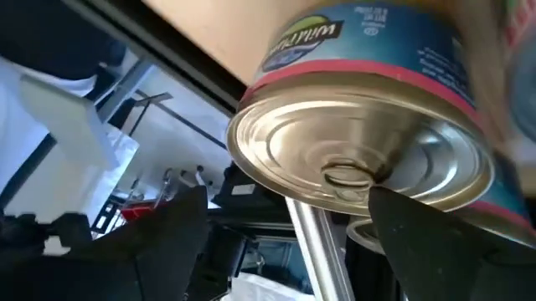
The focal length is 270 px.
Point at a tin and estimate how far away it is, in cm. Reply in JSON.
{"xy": [356, 99], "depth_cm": 6.5}
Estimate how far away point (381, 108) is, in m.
0.07
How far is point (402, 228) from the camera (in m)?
0.09
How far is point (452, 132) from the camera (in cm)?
6.7
